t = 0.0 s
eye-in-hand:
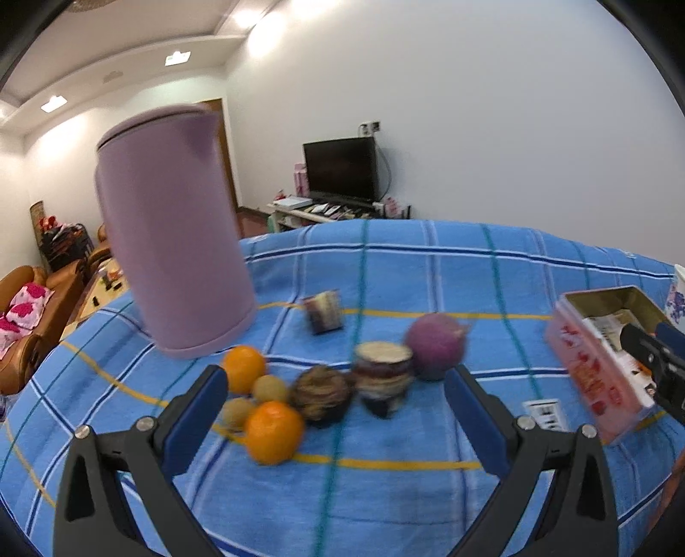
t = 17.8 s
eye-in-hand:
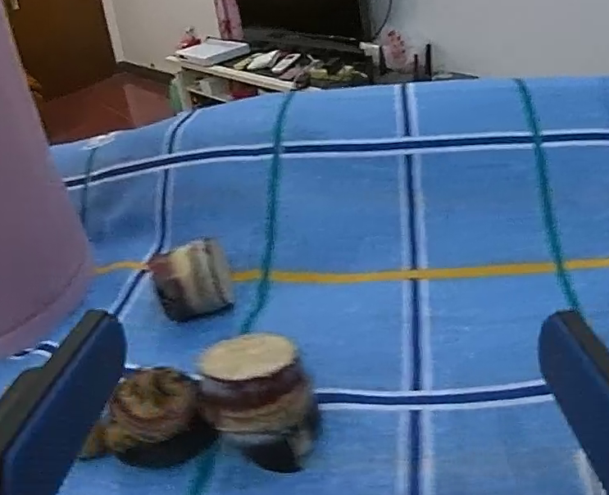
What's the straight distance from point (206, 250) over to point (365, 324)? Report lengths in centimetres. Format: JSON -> {"answer_cm": 8.4}
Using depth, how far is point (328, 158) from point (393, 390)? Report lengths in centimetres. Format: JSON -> {"answer_cm": 14.7}
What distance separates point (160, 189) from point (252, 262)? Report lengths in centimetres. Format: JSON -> {"answer_cm": 8.9}
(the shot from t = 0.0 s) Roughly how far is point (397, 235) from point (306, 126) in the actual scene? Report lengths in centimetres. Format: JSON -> {"answer_cm": 228.4}
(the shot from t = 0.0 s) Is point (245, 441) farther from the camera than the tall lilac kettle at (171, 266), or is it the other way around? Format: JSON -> {"answer": "tall lilac kettle at (171, 266)"}
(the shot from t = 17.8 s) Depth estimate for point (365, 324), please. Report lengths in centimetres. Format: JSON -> {"answer_cm": 23.2}
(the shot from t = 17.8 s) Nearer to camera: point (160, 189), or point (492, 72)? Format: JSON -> {"answer": "point (160, 189)"}
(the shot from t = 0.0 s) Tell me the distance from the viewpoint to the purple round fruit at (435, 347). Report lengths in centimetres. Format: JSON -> {"answer_cm": 16.5}
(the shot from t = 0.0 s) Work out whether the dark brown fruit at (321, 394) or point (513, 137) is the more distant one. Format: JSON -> {"answer": "point (513, 137)"}
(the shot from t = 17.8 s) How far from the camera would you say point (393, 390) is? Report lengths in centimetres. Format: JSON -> {"answer_cm": 20.0}
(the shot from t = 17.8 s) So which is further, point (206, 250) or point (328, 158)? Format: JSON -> {"answer": "point (328, 158)"}
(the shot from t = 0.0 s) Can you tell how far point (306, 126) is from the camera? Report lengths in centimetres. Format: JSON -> {"answer_cm": 203.3}
